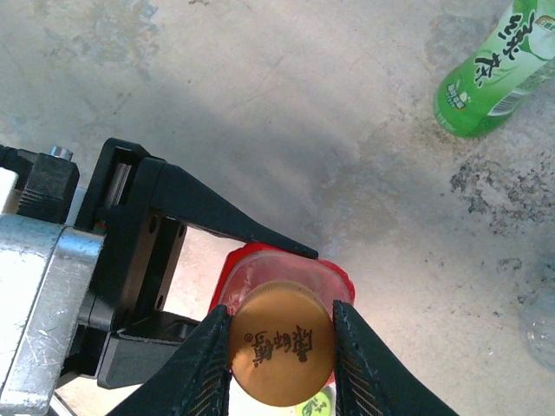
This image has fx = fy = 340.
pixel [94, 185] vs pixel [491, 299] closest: pixel [94, 185]
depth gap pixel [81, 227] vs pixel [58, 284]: 0.059 m
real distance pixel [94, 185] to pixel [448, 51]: 0.361 m
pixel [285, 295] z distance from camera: 0.088 m
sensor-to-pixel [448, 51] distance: 0.348 m
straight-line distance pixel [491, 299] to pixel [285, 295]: 0.291 m
